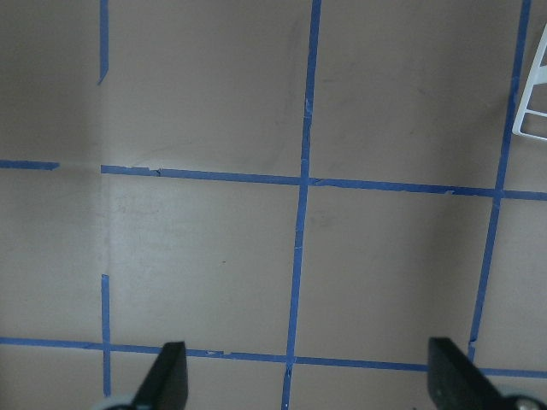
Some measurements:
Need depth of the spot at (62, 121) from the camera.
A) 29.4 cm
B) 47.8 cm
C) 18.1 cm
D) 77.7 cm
B
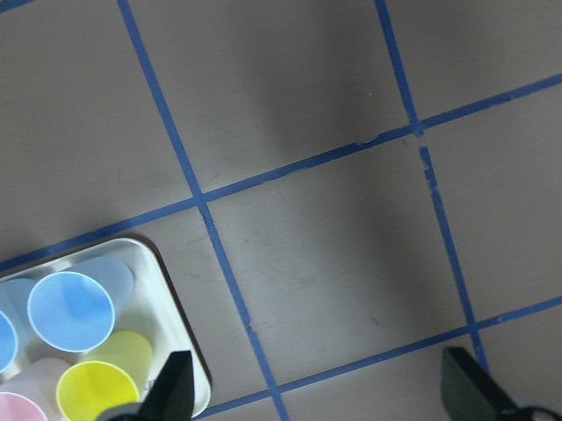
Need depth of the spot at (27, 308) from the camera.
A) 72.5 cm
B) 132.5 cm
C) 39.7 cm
C
